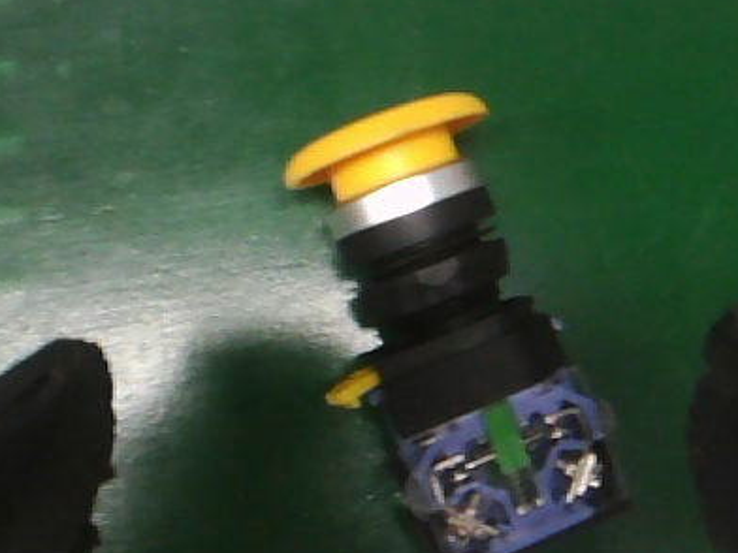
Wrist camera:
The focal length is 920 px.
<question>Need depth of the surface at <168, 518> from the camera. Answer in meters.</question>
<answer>About 0.181 m</answer>
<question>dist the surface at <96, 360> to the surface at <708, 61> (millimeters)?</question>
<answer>About 149 mm</answer>
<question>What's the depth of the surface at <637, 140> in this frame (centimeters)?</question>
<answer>About 19.5 cm</answer>
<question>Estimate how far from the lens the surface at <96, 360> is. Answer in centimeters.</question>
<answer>About 11.1 cm</answer>
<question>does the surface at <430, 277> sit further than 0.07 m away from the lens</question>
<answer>Yes</answer>
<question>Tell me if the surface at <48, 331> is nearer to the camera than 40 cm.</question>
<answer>Yes</answer>
